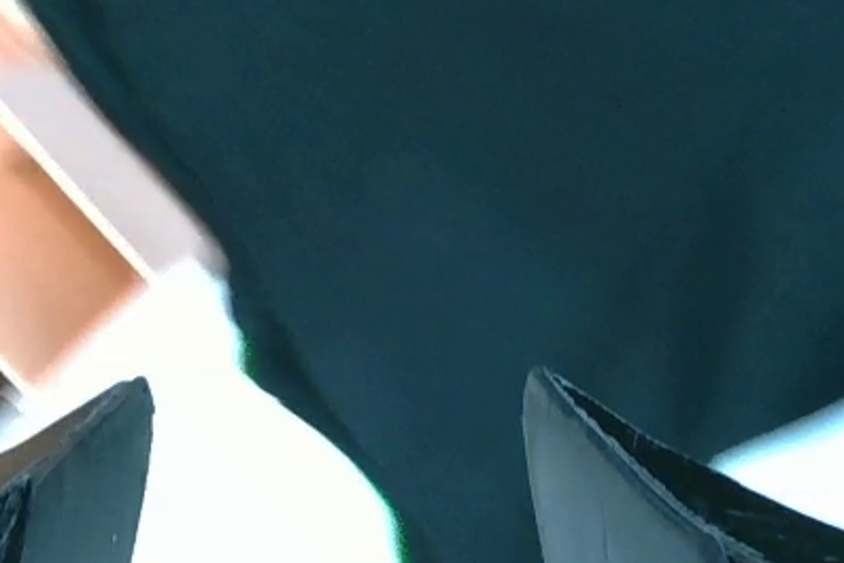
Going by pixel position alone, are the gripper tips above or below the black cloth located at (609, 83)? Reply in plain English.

The gripper tips appear below the black cloth located at (609, 83) in the photo.

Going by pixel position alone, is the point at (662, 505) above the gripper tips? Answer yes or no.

No.

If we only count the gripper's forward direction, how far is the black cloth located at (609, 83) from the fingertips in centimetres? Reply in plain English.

Moving straight along its axis, the tool tip reaches the level of the black cloth located at (609, 83) after 13 centimeters.

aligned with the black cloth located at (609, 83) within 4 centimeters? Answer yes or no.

no

